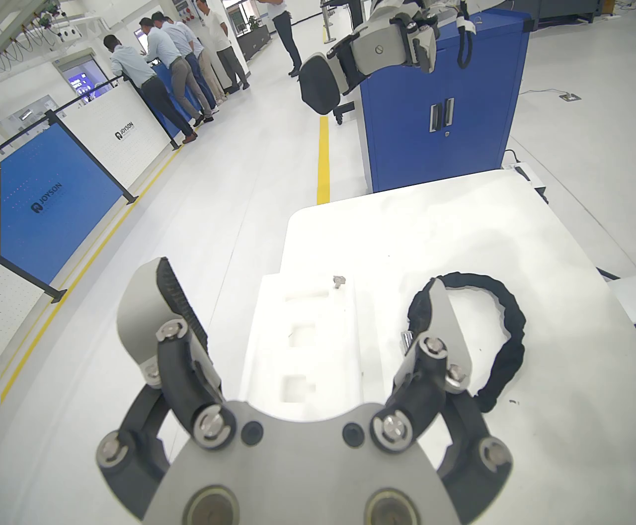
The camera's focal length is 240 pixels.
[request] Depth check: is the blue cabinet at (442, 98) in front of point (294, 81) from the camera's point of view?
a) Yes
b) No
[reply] a) Yes
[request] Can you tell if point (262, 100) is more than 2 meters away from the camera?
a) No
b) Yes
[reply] b) Yes
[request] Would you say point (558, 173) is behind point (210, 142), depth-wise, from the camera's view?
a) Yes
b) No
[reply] b) No
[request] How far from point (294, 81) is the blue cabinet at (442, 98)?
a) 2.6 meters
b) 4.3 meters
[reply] b) 4.3 meters
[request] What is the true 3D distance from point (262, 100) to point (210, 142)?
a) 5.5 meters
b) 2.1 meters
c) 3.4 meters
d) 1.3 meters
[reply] d) 1.3 meters
